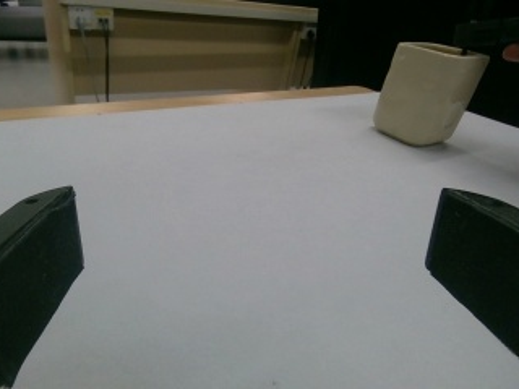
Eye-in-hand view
Looking at the picture, what's the actual width of the cup (mm)? Answer in a sentence.
=> I'd put it at 95 mm.
Report the depth value at the cup. (in mm) Answer in a sentence.
=> The camera is 384 mm from the cup.
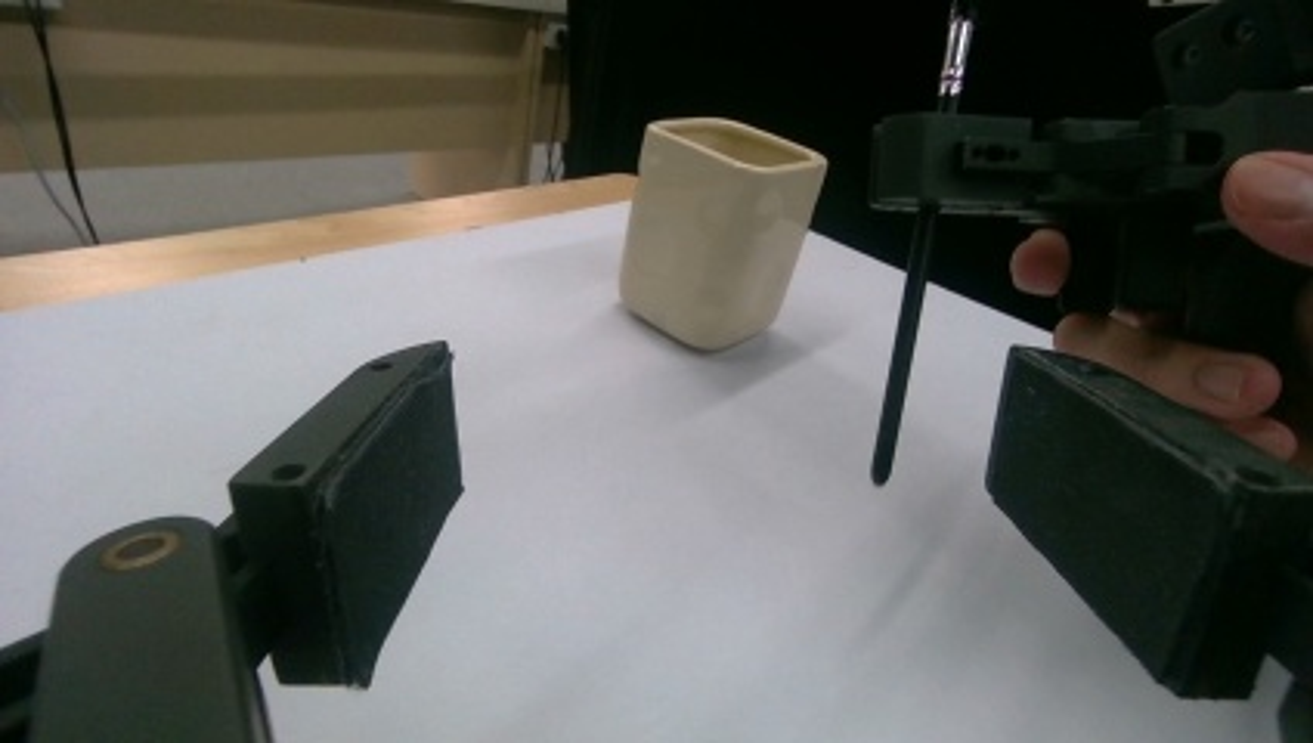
Report the depth value at the cup. (in mm) Answer in a sentence.
=> The camera is 326 mm from the cup.
